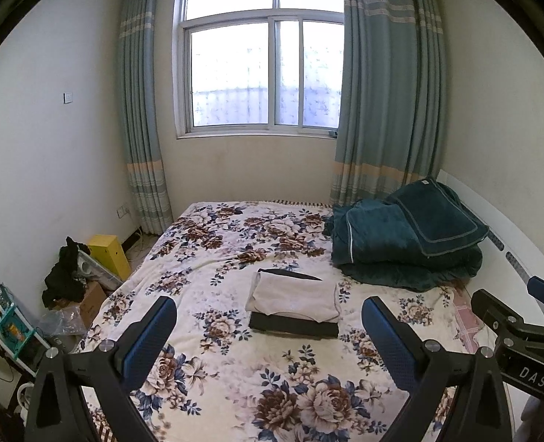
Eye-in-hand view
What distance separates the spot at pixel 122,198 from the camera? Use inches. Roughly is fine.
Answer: Approximately 72 in.
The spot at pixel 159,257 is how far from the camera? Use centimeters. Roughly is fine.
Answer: I'd estimate 112 cm.
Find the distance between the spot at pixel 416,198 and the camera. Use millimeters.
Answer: Somewhere near 1093 mm.
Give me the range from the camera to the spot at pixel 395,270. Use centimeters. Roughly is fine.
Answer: It's roughly 91 cm from the lens.
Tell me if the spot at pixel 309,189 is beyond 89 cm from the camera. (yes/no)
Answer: yes
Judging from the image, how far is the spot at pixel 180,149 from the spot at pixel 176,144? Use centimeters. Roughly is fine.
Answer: Best guess: 6 cm.
